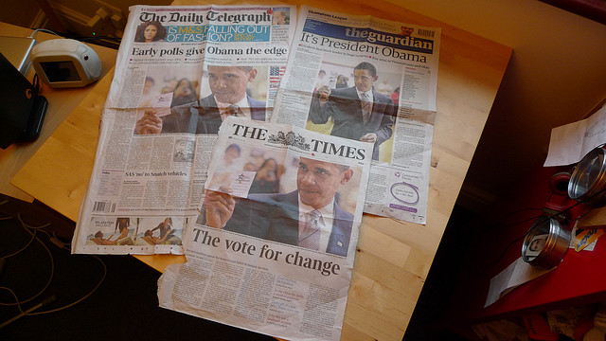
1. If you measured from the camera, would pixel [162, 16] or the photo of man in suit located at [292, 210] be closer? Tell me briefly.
The photo of man in suit located at [292, 210].
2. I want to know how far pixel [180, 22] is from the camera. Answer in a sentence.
I'd estimate 1168mm.
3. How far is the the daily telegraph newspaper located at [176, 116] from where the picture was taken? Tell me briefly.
Around 1045mm.
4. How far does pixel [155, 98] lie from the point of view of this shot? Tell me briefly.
Estimated at 1062mm.
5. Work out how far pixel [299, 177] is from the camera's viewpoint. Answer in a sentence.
Its depth is about 964mm.
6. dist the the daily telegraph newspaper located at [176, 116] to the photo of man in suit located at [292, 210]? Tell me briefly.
Straight line: 335mm.
